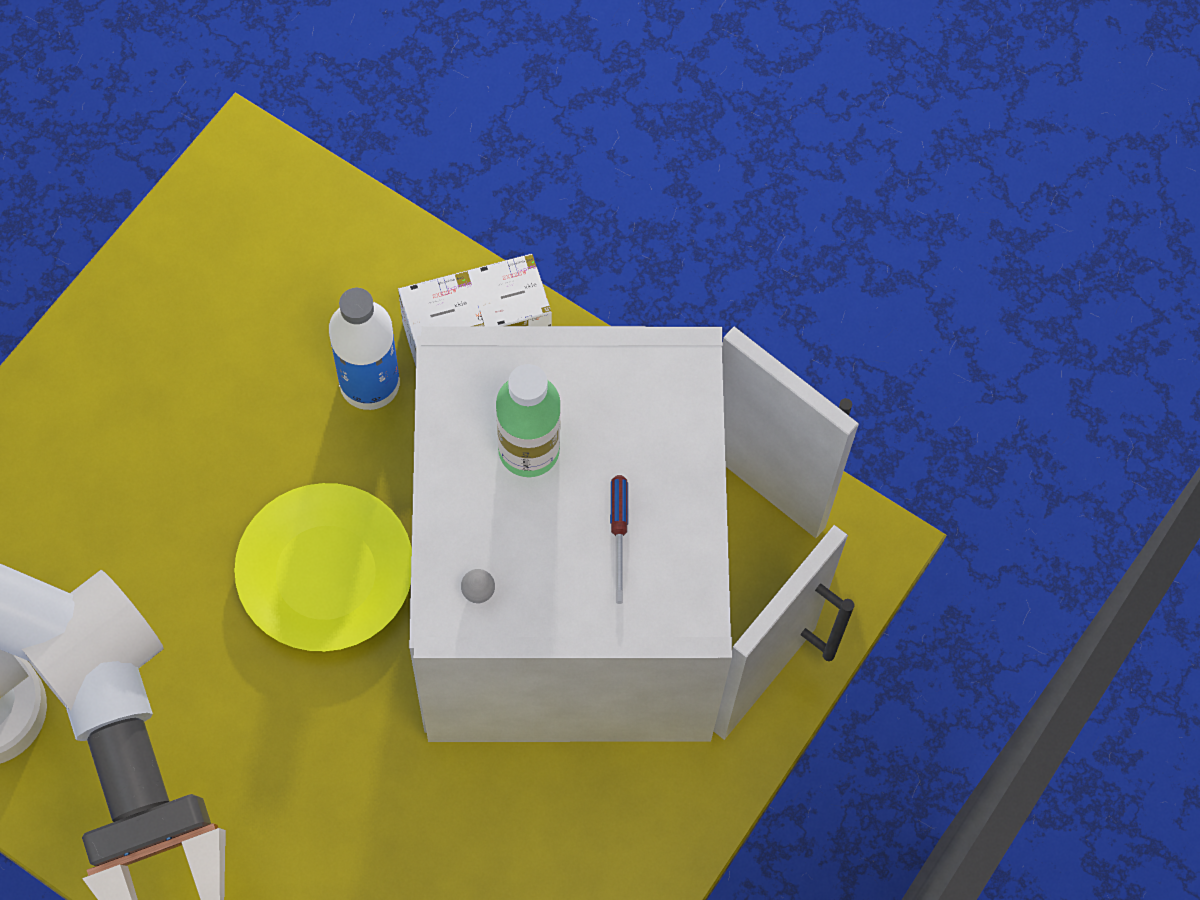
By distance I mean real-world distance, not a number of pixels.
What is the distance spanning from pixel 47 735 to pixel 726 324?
1.415 metres

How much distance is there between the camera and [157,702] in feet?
6.868

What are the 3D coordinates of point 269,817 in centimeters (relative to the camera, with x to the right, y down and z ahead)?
(-29.2, 32.4, 205.6)

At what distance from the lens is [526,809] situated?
2.064 meters

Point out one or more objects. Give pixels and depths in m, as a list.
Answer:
- ball (477, 586): 1.847 m

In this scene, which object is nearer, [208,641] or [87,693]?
[87,693]

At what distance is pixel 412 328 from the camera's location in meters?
2.158

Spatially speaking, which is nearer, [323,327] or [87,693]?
[87,693]

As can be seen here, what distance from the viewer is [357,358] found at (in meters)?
2.098

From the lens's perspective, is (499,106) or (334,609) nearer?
(334,609)

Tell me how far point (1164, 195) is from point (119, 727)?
2026 mm

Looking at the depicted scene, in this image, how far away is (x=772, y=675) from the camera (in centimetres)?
208.3

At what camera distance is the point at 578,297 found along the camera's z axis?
128.36 inches

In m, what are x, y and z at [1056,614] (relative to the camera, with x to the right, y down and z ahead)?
(0.607, 0.219, 3.098)

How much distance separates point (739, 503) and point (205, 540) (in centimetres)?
49.7

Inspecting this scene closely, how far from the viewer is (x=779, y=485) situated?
6.984ft

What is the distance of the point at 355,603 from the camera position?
2.129 metres

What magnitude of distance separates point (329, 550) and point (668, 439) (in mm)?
390
